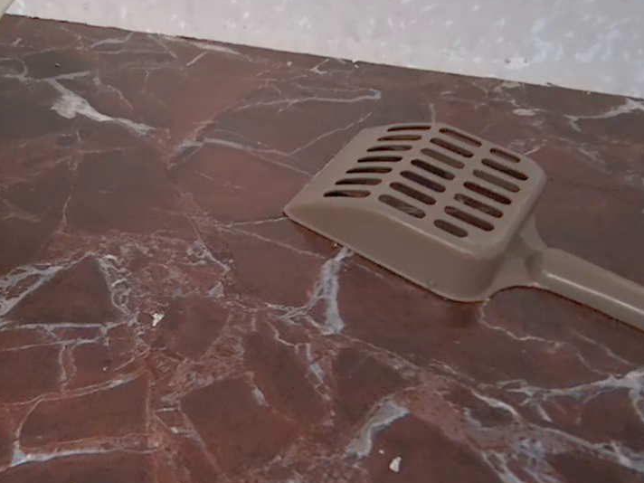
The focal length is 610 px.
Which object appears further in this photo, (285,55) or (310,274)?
(285,55)

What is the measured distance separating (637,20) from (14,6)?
1.368 ft

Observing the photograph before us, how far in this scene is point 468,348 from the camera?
25.9 centimetres

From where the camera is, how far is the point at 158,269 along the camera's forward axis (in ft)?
0.85

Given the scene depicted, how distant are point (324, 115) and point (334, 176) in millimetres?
72

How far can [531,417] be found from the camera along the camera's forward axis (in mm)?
240

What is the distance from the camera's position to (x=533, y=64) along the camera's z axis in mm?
450

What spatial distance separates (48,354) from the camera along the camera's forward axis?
0.710 ft

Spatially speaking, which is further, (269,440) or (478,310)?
(478,310)

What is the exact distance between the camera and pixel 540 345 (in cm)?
26.8

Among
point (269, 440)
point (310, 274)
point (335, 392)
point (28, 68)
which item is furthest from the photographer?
point (28, 68)

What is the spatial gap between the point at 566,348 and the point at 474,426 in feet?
0.19

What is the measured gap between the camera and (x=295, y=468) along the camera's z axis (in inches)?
8.05

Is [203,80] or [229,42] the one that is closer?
[203,80]

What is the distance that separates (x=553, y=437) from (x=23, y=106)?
305mm

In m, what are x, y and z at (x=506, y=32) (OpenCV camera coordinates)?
(0.111, -0.123, 0.438)

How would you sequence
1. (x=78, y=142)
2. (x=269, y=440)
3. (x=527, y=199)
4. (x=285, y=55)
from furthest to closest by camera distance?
(x=285, y=55), (x=78, y=142), (x=527, y=199), (x=269, y=440)

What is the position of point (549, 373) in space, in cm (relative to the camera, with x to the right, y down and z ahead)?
(8.3, 4.8, 25.8)

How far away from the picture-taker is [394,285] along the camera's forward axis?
0.911ft

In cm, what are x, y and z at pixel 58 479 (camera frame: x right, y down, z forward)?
(-8.6, 7.3, 18.3)

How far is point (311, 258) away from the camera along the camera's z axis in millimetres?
282

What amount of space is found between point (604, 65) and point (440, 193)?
0.22 m

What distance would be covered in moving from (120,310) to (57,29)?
0.846 feet
